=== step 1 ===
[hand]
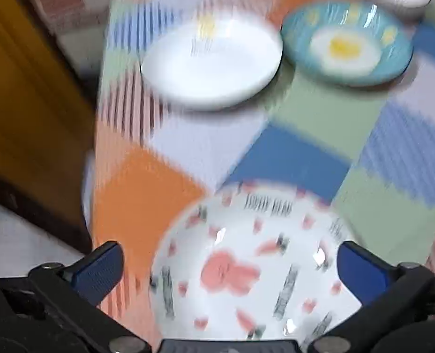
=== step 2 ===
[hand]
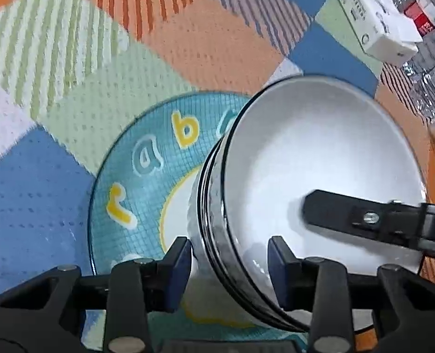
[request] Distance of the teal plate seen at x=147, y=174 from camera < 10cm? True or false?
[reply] False.
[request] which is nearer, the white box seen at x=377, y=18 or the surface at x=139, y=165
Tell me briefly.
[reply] the surface at x=139, y=165
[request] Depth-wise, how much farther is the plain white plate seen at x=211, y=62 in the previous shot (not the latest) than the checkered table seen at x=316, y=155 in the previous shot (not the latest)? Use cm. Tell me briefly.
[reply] By about 10.0cm.
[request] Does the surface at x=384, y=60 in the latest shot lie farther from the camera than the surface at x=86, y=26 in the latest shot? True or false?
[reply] True.
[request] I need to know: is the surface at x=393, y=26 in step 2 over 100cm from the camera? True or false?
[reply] False.
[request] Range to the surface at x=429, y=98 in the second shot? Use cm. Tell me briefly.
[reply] About 44.3cm from the camera.
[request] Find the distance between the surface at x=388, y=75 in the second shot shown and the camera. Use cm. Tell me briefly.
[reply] Somewhere near 46.3cm.
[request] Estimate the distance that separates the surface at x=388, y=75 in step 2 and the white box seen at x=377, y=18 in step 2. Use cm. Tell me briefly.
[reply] It comes to 8.8cm.
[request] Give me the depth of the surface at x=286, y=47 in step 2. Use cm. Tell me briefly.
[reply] Looks like 38.2cm.
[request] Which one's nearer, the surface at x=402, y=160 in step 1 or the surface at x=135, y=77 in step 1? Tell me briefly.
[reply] That would be the surface at x=402, y=160 in step 1.
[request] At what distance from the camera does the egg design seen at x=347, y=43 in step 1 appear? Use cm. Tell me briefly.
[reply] Approximately 49.0cm.
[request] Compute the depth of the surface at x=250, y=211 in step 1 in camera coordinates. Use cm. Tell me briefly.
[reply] 36.3cm from the camera.
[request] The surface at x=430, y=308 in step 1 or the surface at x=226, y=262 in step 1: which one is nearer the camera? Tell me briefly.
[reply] The surface at x=430, y=308 in step 1 is closest.
